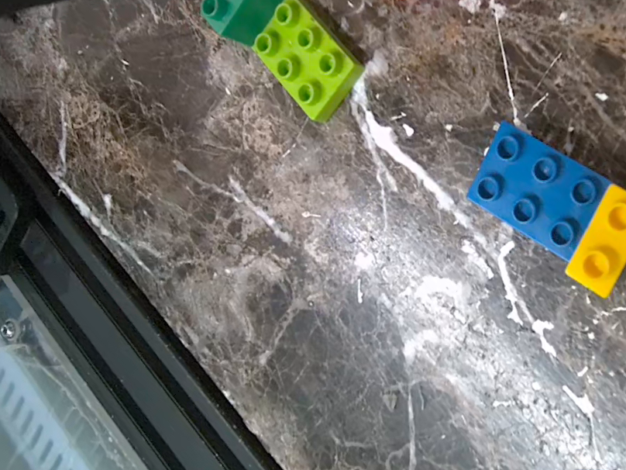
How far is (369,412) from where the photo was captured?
0.249 m

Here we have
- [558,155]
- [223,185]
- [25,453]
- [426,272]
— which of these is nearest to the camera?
[558,155]

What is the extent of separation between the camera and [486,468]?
21.6 cm

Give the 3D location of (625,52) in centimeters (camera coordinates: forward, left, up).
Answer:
(17.2, -11.7, 6.5)

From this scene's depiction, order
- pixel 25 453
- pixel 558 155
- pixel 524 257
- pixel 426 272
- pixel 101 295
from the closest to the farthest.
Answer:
pixel 558 155, pixel 524 257, pixel 426 272, pixel 101 295, pixel 25 453

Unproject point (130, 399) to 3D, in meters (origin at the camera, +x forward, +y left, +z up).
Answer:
(0.341, 0.093, -0.084)

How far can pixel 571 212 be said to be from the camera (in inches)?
6.71

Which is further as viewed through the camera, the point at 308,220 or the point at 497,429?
the point at 308,220

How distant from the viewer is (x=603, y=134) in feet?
0.586

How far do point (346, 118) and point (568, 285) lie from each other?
123 mm

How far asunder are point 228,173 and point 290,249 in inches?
2.02

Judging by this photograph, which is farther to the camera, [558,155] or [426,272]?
[426,272]

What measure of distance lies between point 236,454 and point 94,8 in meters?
0.242

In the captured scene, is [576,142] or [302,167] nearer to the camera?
[576,142]

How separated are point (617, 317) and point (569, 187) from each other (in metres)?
0.055

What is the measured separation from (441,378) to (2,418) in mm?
292

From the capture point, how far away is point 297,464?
275 millimetres

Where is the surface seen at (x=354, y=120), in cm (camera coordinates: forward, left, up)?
(24.5, -2.0, 4.9)

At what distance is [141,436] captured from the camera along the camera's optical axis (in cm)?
33.3

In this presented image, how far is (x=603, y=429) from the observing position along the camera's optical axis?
185 mm

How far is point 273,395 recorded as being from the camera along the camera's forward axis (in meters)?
0.282

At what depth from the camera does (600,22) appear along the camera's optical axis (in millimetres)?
177

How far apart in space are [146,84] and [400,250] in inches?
6.79
